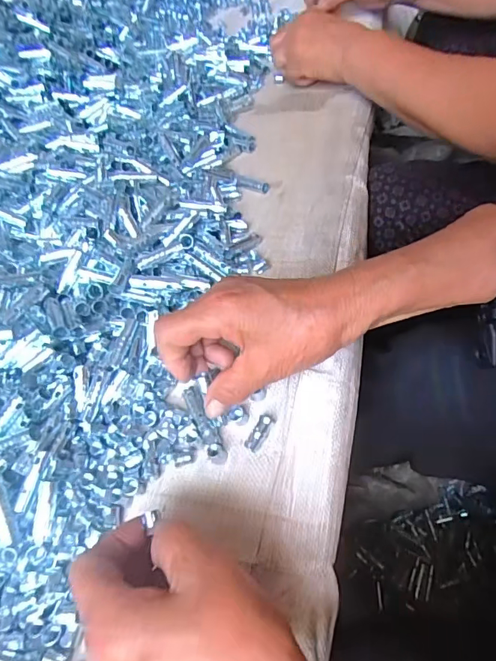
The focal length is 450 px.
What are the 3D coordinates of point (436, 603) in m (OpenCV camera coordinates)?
(0.216, 0.311, 0.494)

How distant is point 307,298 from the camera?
0.884 feet

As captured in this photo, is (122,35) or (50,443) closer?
(50,443)

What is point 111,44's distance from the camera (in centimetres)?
67.1

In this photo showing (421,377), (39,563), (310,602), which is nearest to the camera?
(310,602)

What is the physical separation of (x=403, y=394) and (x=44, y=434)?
28.8 centimetres

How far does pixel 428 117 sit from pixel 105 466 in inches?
15.46

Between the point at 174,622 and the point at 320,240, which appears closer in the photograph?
the point at 174,622

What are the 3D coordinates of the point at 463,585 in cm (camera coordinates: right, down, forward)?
(25.2, 29.8, 50.3)

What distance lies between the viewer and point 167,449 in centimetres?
31.9

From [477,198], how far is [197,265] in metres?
0.269

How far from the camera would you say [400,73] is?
0.413 metres

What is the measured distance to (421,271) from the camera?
26.7 centimetres

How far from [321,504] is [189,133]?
0.404m

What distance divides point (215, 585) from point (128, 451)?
0.467 feet

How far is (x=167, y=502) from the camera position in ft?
0.998

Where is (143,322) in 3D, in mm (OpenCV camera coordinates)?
(-81, -6, 373)

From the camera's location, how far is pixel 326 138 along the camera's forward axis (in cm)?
47.7

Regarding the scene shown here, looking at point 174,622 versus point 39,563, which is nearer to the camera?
point 174,622

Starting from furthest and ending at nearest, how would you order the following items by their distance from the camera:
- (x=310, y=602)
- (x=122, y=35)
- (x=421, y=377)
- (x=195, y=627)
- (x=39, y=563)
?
(x=122, y=35)
(x=421, y=377)
(x=39, y=563)
(x=310, y=602)
(x=195, y=627)

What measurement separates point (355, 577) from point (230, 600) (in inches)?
16.20

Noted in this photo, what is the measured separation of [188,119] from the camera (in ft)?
1.644

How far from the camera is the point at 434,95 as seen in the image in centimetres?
38.6
